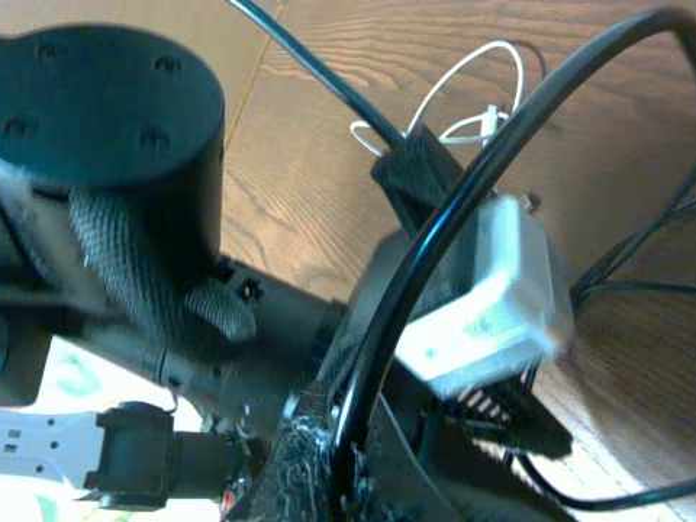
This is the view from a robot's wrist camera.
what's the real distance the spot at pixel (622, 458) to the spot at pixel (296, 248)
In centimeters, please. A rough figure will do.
Roughly 39 centimeters.
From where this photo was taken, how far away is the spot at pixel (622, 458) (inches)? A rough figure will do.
Roughly 9 inches.
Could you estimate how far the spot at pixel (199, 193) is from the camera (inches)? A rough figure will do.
Roughly 4 inches.
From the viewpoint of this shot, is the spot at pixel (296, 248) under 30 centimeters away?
No.
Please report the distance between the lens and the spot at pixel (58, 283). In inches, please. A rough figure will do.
Roughly 5 inches.
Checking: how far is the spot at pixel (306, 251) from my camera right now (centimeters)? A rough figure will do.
Roughly 53 centimeters.
